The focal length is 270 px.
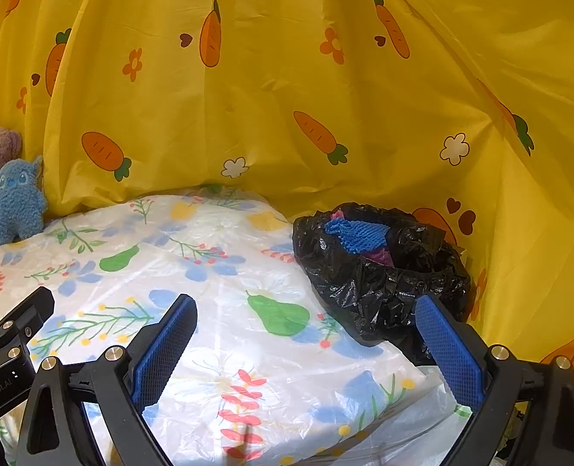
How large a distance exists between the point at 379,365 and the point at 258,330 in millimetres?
133

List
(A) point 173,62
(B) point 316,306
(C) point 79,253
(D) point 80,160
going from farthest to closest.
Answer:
1. (D) point 80,160
2. (A) point 173,62
3. (C) point 79,253
4. (B) point 316,306

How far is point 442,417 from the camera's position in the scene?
196 mm

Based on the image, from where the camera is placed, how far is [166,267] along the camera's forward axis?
0.382m

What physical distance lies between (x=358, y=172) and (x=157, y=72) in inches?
20.33

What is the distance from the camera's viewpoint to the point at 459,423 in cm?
18.6

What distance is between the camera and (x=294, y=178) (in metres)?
0.688

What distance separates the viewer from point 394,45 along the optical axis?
0.460 m

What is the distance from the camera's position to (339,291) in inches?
13.23

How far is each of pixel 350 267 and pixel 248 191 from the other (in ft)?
1.357

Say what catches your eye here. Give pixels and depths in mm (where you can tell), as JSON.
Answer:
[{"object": "black trash bag", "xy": [375, 274], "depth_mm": 316}, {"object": "blue foam net", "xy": [357, 233]}, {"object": "yellow carrot curtain", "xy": [307, 71], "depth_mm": 508}]

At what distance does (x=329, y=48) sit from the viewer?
448mm

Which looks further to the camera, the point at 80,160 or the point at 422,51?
the point at 80,160

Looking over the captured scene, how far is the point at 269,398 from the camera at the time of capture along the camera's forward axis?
19.8 cm

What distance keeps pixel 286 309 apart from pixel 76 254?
40.5cm

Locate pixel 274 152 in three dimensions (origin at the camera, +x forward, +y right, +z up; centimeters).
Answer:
(63.0, -3.1, 19.6)

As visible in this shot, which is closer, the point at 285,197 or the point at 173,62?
the point at 173,62

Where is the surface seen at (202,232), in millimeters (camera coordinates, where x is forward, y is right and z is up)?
(482, -159, 1)
